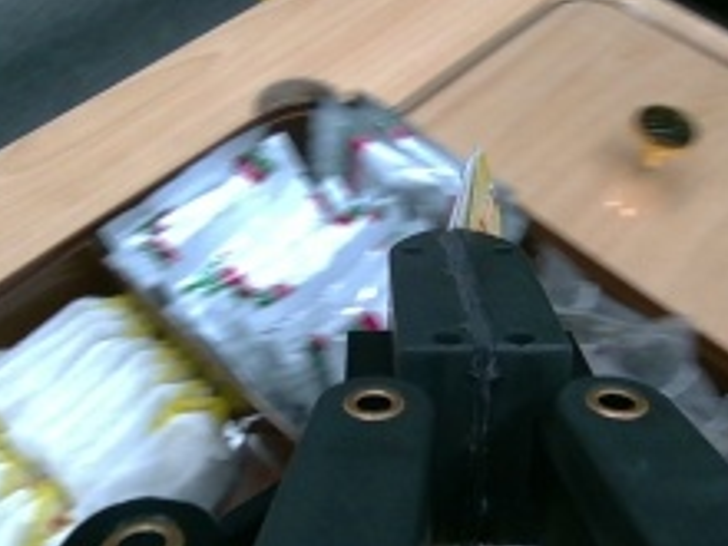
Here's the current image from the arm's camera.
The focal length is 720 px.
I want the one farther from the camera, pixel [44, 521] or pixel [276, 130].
pixel [276, 130]
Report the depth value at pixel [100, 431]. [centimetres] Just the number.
24.9
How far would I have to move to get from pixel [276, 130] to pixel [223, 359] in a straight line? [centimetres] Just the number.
11.2
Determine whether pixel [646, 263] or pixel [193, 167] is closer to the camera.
pixel [193, 167]
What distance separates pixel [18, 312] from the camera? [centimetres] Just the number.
26.7
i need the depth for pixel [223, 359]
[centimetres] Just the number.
26.2
